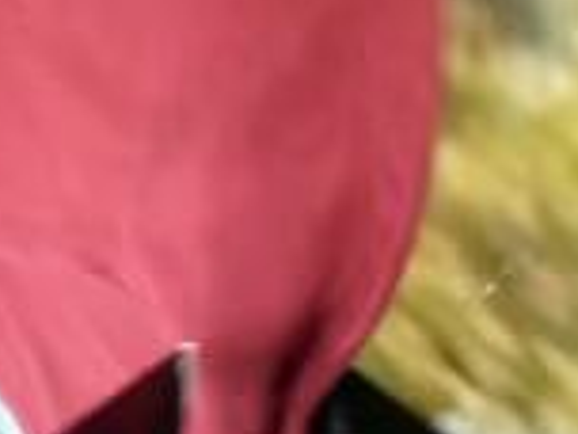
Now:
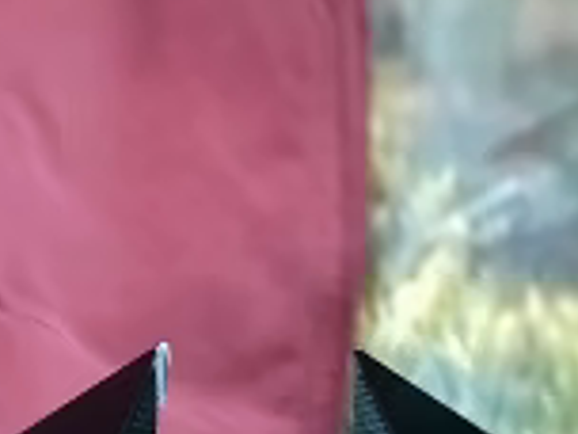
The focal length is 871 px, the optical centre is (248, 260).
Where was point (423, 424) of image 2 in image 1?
on the gripper
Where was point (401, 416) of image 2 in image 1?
on the gripper
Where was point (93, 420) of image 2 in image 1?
on the gripper
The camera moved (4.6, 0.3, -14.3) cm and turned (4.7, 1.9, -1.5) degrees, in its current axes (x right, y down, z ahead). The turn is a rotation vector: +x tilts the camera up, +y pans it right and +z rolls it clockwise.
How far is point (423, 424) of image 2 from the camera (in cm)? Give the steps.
Same point in image 1: it moves with the camera, so can't triangulate
Estimated depth ≈ 13.5 cm
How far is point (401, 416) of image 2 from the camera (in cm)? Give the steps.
Same point in image 1: it moves with the camera, so can't triangulate
Estimated depth ≈ 14.0 cm
